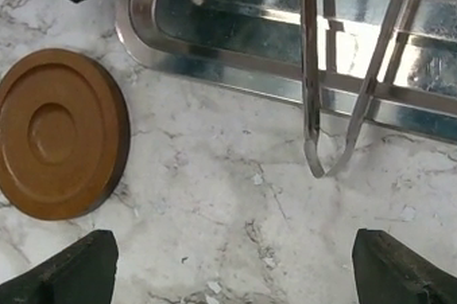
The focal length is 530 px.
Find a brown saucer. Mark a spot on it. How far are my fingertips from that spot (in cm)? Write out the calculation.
Where the fingertips would meet: at (234, 239), depth ≈ 14.9 cm
Brown saucer: at (57, 121), depth ≈ 33.9 cm
Ahead = object depth − fingertip depth = 33.9 − 14.9 = 19.0 cm
Right of the fingertips ≈ -12.2 cm
Down from the fingertips ≈ -5.2 cm
Straight-line distance = √(ahead² + right² + down²) = √(19.0² + (-12.2)² + (-5.2)²) = 23.2 cm
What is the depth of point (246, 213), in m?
0.297
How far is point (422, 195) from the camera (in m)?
0.261
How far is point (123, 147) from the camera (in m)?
0.320
